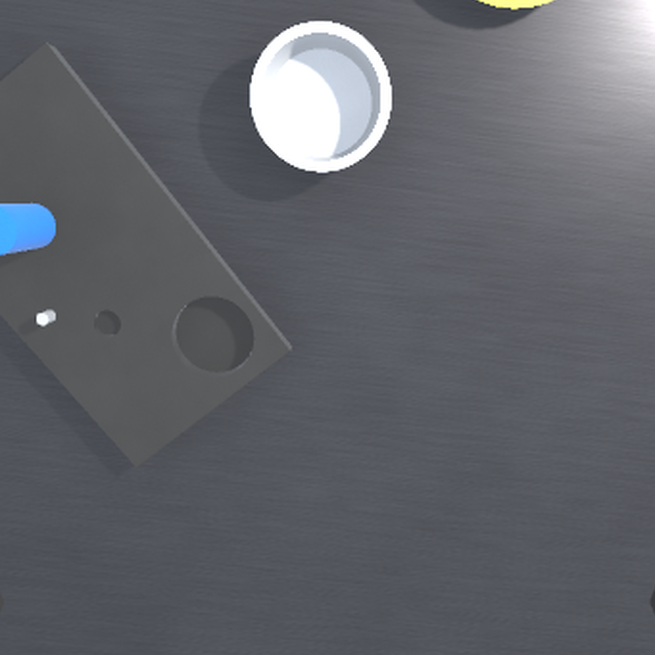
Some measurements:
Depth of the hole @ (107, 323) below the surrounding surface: 4 mm
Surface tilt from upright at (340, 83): 90°
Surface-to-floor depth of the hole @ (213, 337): 10 mm
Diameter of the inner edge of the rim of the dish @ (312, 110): 50 mm
